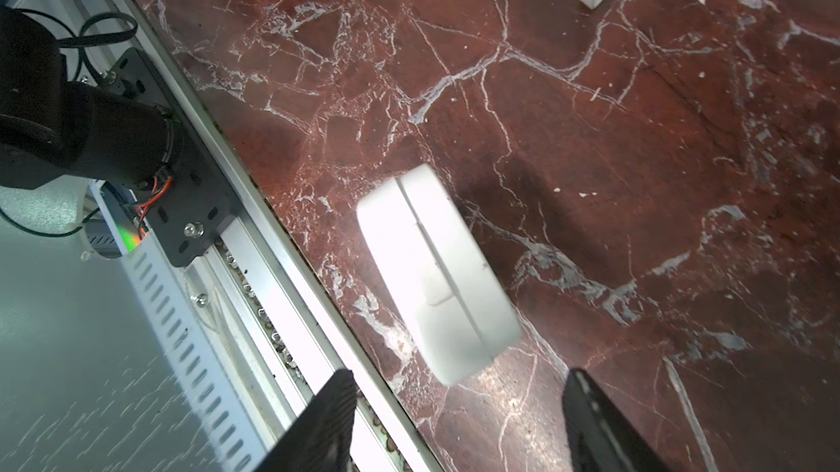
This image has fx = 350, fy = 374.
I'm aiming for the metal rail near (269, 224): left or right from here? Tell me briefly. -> Going by the photo, left.
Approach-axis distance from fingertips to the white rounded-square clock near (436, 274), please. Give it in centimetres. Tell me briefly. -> 4.5 centimetres more.
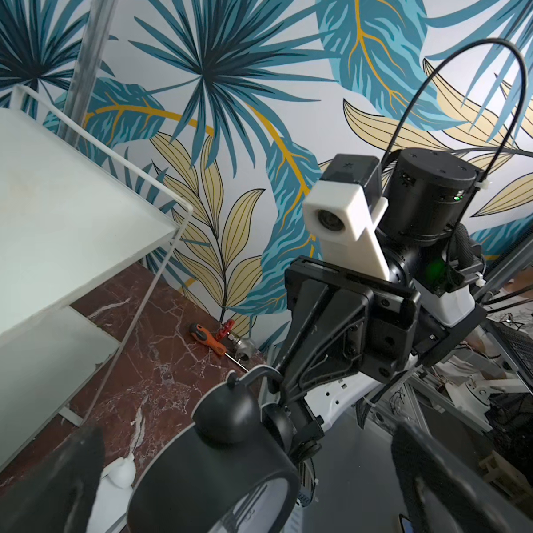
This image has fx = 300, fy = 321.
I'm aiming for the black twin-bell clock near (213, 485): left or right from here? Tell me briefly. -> Going by the photo, left.
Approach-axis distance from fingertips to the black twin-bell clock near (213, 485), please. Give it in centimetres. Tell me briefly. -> 1.5 centimetres more.
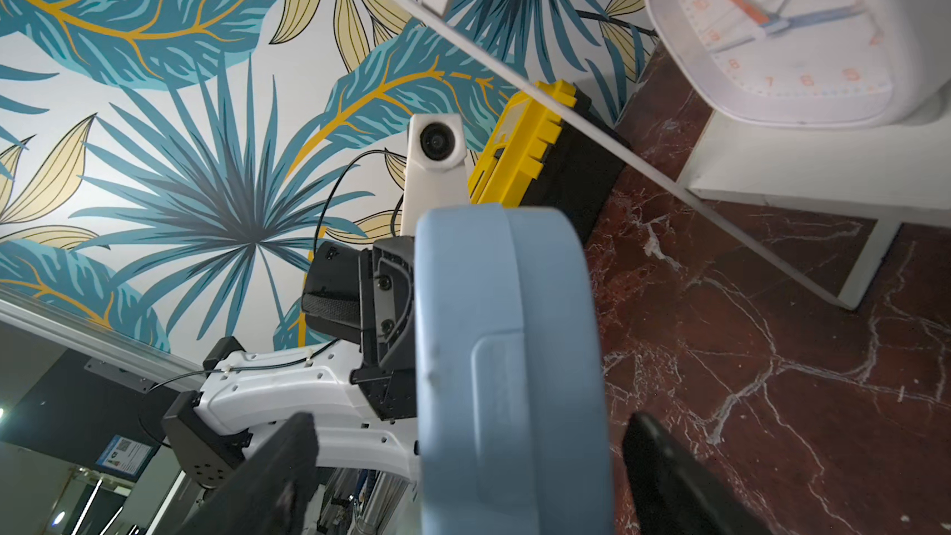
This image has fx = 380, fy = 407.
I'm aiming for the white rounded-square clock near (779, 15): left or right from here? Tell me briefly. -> Going by the photo, right.
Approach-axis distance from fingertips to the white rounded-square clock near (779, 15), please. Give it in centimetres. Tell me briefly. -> 9.5 centimetres more.
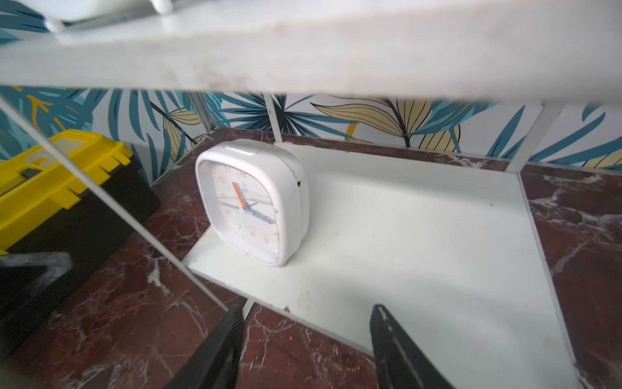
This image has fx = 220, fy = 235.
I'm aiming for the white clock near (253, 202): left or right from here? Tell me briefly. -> Going by the photo, left.
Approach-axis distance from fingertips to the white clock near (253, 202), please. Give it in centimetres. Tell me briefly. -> 8.9 centimetres more.
